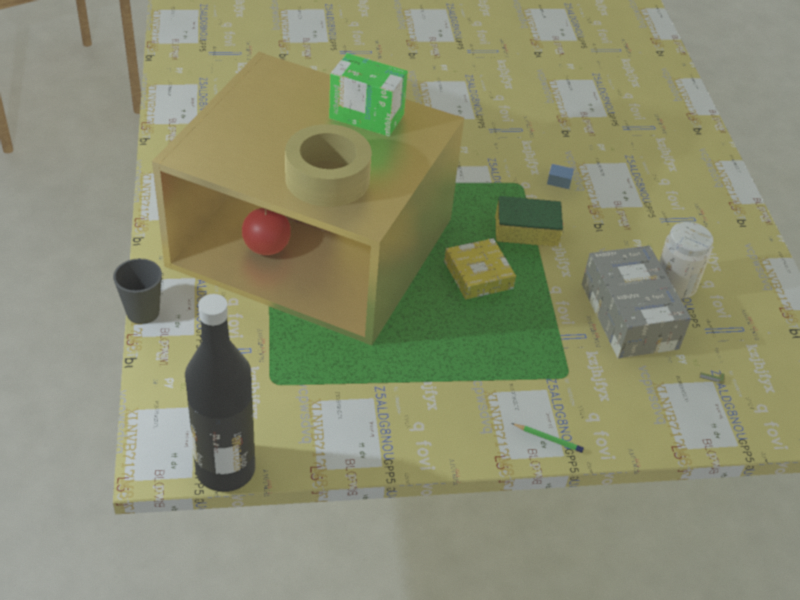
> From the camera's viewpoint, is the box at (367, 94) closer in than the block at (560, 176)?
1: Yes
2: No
1
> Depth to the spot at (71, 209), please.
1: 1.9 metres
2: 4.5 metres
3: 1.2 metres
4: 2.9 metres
4
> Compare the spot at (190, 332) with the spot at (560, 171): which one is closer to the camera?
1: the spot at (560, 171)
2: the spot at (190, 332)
2
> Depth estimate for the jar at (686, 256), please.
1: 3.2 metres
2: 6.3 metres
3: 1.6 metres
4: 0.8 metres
3
